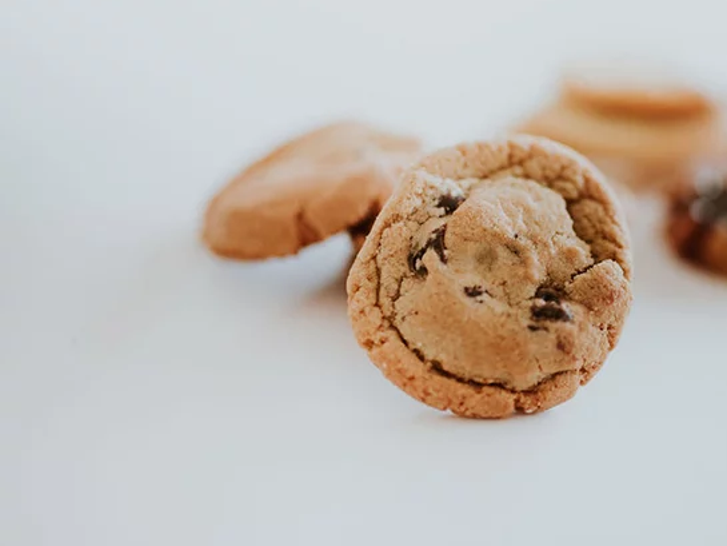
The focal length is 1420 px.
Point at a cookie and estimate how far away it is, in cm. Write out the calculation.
Position in the image: (492, 279)
Opposite edges: (394, 381), (599, 172)
Span in pixels = sqrt((599 - 394)**2 + (381 - 172)**2) = 293 px
Real span ~ 6.3 cm
Depth = focal length * real span / span in pixels = 1420 * 6.3 / 293 = 30.5 cm
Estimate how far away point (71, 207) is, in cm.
38.7
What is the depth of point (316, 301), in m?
0.35
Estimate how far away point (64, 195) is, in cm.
39.0
